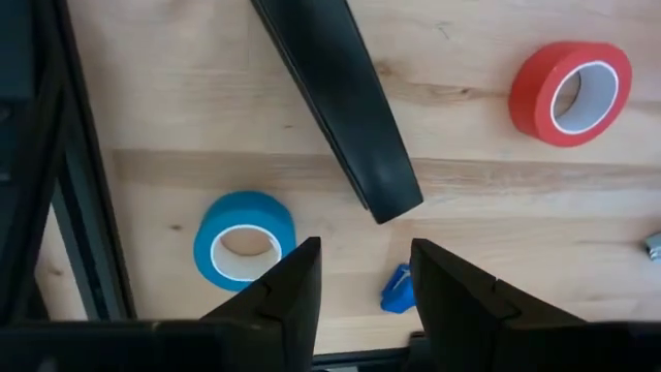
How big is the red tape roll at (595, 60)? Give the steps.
Physical size ≈ 6.5 cm
Opposite edges: (512, 91), (627, 97)
Size in the image = √((627 - 512)² + (97 - 91)²) = 115 px
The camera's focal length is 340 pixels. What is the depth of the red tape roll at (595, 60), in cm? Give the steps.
Distance = focal length · physical size / size in the image = 340 · 6.5 / 115 = 19.2 cm
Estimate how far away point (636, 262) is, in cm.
30.4
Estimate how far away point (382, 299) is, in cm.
26.8
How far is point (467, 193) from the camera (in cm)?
24.2
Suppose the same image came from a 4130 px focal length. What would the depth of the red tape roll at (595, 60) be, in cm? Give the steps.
Distance = focal length · physical size / size in the image = 4130 · 6.5 / 115 = 233.4 cm
